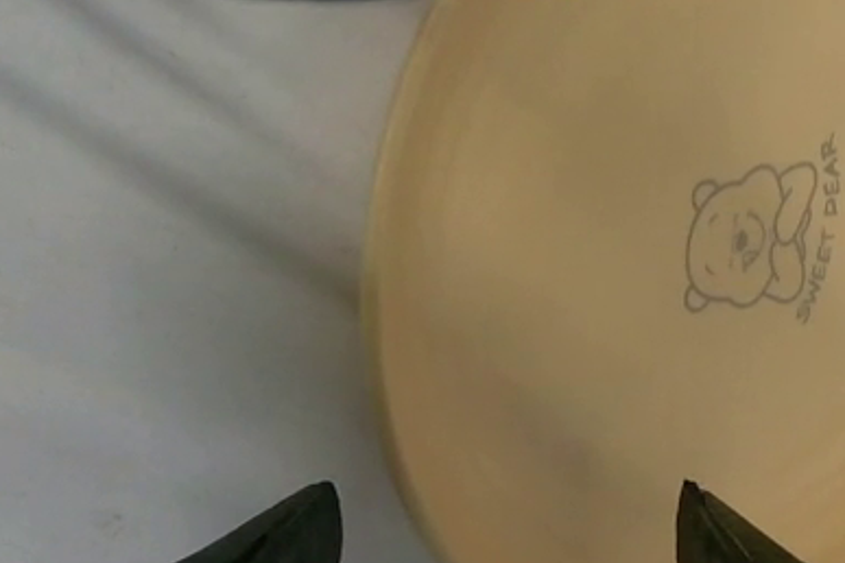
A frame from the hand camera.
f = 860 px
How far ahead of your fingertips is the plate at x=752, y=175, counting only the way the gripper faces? about 7.9 centimetres
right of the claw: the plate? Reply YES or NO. YES
